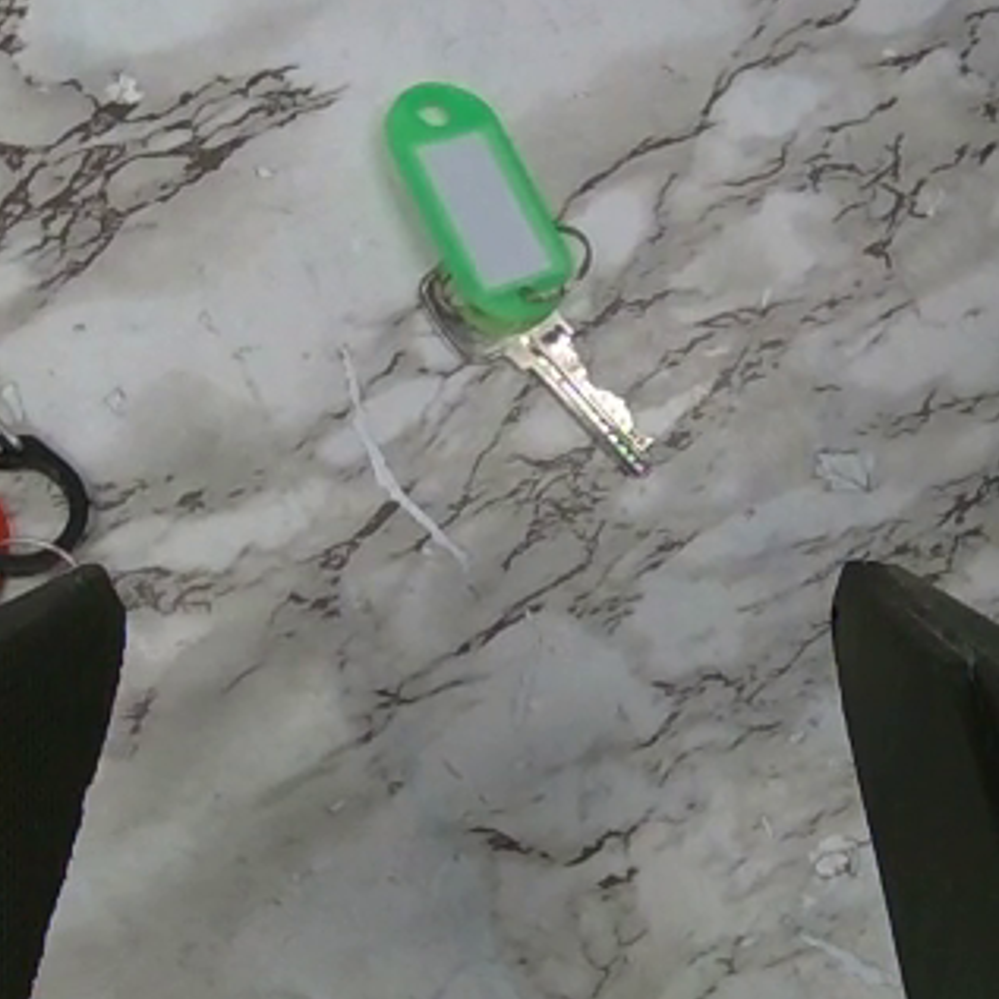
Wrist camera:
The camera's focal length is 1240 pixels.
The distance from the camera to the green key tag is 217 millimeters.
The physical length of the green key tag comes to roughly 49 millimeters.
The estimated depth of the black carabiner @ column 11, row 452 from the camera is 203 millimeters.
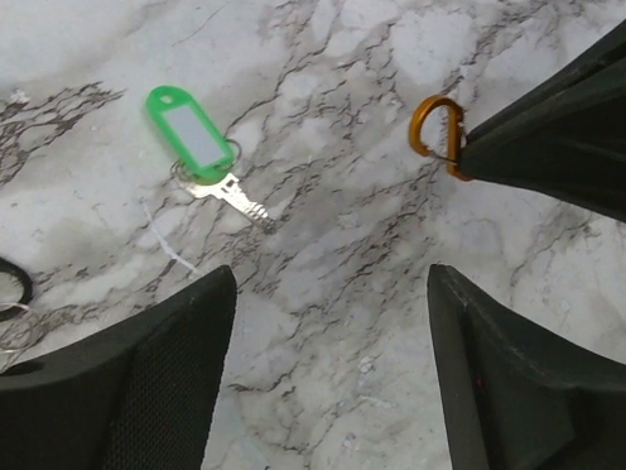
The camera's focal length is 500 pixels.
The distance from the camera to the green key tag is 214 millimeters.
